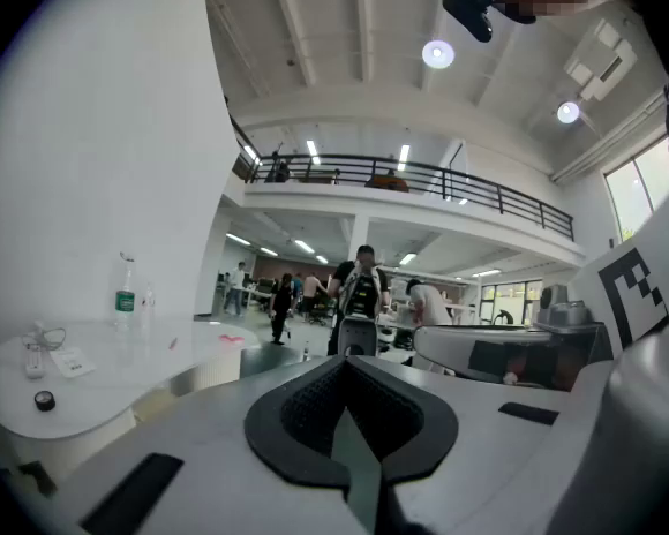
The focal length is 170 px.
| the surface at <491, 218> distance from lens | 2.25 meters. |
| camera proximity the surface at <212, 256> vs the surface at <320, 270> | The surface at <212, 256>. |
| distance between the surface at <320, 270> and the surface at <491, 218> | 4.85 meters. |
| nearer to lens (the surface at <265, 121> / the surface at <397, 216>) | The surface at <397, 216>. |
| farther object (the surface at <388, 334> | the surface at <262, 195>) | The surface at <262, 195>. |
